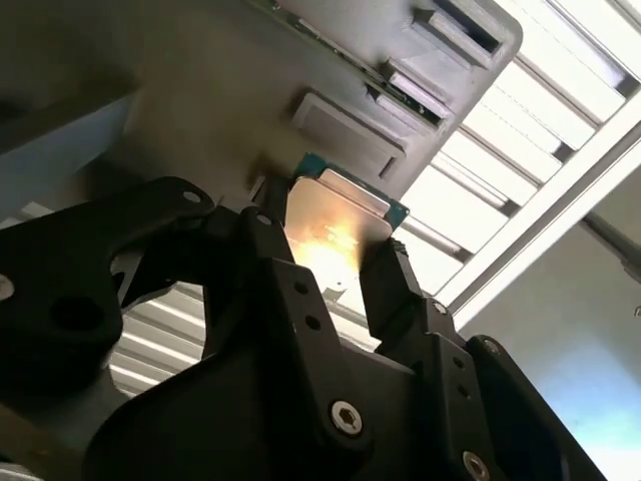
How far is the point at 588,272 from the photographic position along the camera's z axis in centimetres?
130.5

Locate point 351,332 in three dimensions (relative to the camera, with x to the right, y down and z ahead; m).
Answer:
(0.023, 0.067, 0.286)

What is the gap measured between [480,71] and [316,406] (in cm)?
17.9

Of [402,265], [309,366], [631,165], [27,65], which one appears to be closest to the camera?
[309,366]

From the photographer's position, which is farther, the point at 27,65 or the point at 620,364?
the point at 620,364

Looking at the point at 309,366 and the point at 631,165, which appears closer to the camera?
the point at 309,366

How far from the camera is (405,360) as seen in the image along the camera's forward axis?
10.2 cm

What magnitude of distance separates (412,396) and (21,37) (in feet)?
0.726

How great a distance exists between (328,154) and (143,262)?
125 millimetres

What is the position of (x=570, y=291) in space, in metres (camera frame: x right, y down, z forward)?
(0.859, 0.176, 1.346)

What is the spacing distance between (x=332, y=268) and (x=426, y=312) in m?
0.050

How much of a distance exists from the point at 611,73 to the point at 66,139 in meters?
0.247

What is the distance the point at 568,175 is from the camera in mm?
223

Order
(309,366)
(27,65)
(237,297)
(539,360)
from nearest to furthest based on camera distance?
(309,366) < (237,297) < (27,65) < (539,360)

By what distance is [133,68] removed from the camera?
185 millimetres

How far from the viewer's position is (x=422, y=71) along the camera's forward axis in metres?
0.186

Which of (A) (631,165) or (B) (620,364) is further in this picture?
(B) (620,364)

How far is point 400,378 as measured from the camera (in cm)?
8.6

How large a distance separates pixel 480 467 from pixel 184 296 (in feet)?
0.765

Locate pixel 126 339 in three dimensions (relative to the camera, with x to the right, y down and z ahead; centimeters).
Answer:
(-14.1, 7.2, 28.7)

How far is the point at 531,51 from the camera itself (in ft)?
0.622

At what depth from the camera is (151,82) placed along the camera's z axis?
188 millimetres

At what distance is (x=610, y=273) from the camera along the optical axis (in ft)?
4.293
